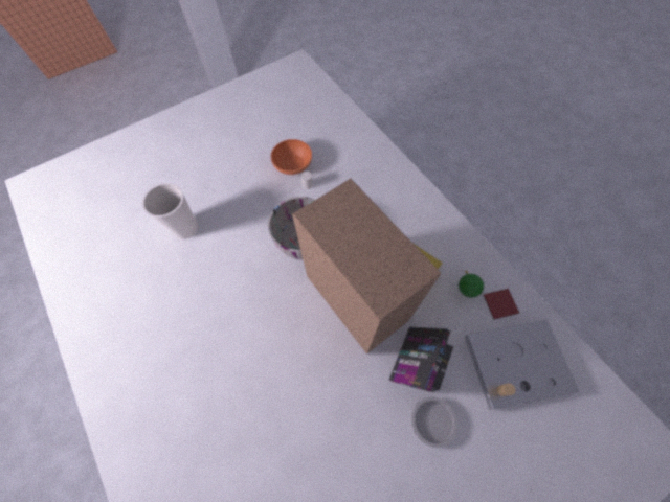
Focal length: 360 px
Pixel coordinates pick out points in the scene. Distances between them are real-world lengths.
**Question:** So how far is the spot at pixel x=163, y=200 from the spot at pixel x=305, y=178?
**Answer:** 26.6 cm.

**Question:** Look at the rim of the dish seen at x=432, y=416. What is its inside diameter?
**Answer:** 5.9 cm.

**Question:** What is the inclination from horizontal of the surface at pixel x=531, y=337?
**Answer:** 0°.

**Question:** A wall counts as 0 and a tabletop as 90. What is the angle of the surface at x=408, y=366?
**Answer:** 33°.

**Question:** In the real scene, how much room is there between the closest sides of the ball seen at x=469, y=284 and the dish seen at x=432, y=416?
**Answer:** 17.5 cm.

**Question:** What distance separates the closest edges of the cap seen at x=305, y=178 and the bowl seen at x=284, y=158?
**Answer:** 0.9 cm.

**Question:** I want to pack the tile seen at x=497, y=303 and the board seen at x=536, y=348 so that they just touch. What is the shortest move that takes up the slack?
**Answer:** 1.8 cm.

